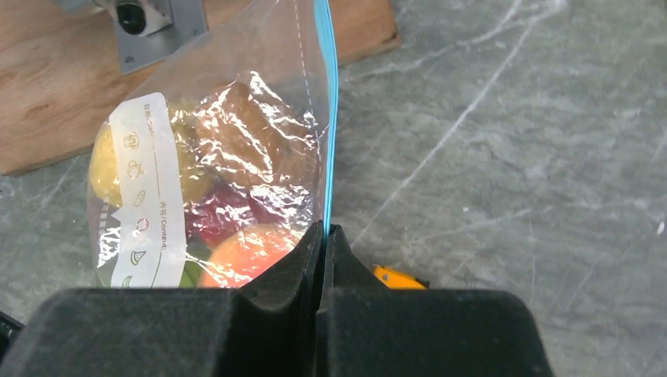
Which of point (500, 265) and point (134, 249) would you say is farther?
point (500, 265)

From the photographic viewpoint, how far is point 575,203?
24.8 cm

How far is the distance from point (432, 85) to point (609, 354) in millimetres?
234

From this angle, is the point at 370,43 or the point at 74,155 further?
the point at 74,155

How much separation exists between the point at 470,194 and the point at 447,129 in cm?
5.5

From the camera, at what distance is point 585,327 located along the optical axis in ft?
0.781

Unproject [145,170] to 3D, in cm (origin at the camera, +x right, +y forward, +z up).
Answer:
(-10.6, 18.5, 0.9)

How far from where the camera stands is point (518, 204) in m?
0.257

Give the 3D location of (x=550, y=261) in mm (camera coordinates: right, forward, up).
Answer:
(155, 248, -55)

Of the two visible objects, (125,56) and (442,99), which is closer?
(442,99)

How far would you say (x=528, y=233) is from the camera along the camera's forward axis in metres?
0.253

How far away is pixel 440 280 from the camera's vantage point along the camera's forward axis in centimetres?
26.3

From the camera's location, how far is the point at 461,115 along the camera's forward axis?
0.900ft

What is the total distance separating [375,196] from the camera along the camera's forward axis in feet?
0.926

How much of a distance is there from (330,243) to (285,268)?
2.8 centimetres

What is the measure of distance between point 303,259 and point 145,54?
1.098ft

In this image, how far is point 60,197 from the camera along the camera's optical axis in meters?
0.358
